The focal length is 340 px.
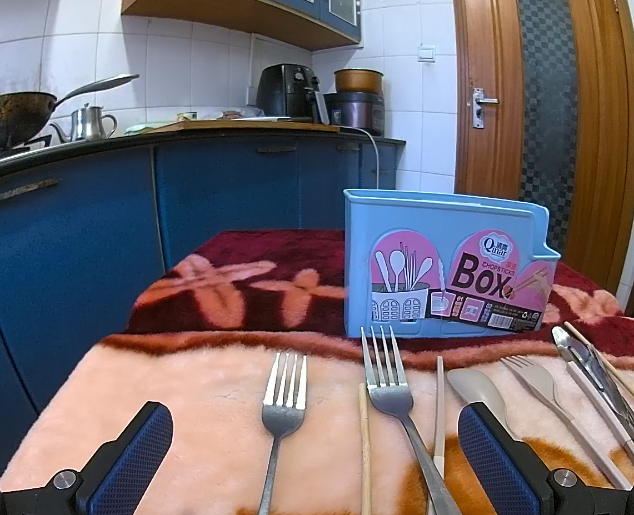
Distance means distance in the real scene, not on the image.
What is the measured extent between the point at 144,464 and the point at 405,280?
208 millimetres

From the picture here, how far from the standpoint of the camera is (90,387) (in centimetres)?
18.7

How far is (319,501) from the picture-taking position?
123mm

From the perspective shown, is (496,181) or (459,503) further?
(496,181)

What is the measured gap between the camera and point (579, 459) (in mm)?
123

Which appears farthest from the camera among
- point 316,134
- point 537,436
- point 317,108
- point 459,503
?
point 317,108

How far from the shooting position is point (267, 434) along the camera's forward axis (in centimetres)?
16.1

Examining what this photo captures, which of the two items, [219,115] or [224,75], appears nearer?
[219,115]

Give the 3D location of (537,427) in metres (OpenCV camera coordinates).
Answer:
(0.131, 0.095, 0.153)

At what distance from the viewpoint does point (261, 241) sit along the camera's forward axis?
500mm

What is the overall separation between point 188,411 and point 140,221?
551 mm

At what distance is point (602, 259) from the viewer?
1.123 metres

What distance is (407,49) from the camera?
1.413 meters

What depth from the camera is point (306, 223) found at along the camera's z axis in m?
1.092

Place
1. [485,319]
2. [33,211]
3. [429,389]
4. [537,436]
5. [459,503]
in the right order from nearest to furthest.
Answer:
[459,503]
[537,436]
[429,389]
[485,319]
[33,211]

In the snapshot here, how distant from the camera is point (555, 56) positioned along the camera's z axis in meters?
1.010

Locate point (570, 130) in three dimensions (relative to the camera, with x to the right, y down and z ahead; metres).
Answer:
(1.045, -0.580, 1.082)

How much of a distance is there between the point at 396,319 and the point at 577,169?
1.412m

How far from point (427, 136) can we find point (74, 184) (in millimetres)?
1447

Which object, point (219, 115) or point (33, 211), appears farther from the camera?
point (219, 115)

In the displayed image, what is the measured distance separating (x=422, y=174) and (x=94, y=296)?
1450mm

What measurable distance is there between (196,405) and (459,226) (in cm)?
21.2

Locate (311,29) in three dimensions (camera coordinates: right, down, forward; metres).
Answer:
(-0.026, -1.046, 1.316)
